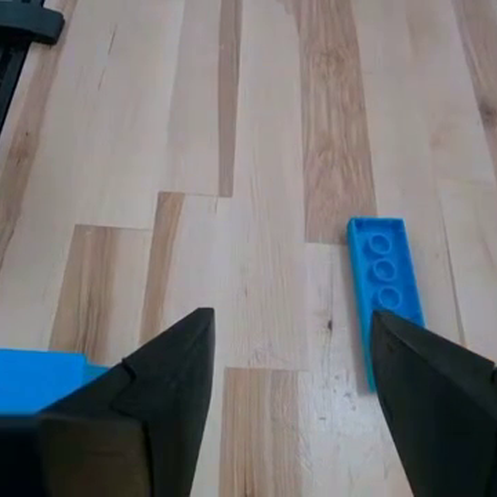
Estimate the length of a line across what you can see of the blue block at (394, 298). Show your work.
Physical size ≈ 3.5 cm
Opposite edges: (356, 305), (419, 295)
Size in the image = sqrt((419 - 356)^2 + (305 - 295)^2) = 64 px
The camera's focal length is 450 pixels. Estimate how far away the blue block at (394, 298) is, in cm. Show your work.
Depth = focal length * physical size / size in the image = 450 * 3.5 / 64 = 24.6 cm
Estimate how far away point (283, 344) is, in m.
0.236
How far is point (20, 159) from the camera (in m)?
0.265
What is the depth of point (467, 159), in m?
0.307
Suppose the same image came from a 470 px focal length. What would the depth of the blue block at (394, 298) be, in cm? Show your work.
Depth = focal length * physical size / size in the image = 470 * 3.5 / 64 = 25.7 cm
